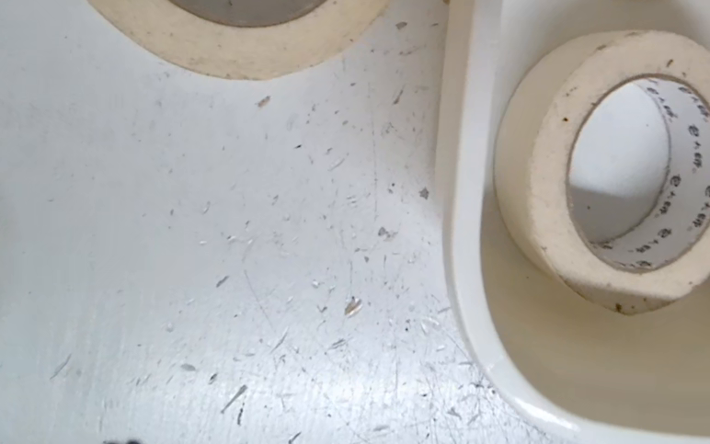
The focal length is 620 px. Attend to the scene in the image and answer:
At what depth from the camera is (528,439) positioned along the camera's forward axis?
31.1 centimetres

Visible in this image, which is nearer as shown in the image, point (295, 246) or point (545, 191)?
point (545, 191)

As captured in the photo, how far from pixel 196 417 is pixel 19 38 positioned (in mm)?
151

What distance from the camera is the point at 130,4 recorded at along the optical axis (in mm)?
199

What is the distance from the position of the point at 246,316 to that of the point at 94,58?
110 mm

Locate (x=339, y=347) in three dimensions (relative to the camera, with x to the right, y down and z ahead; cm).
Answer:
(-0.4, 4.9, 28.0)

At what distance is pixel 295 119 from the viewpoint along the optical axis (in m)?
0.252

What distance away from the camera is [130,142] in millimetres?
243

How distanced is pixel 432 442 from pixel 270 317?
9.7cm

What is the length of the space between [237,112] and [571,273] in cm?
14.7

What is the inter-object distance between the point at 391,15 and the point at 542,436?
0.206 m

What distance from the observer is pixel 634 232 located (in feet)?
0.936

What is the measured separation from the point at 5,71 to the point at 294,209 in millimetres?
111

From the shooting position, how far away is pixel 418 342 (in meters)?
0.287

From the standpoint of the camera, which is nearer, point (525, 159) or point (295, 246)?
point (525, 159)

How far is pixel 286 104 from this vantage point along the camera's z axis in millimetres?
250

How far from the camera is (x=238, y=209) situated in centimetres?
25.7

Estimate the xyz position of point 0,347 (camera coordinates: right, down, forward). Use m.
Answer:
(-0.126, 0.040, 0.255)

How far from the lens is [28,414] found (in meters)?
0.263

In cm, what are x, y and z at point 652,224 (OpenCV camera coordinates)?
(14.4, 0.1, 28.2)
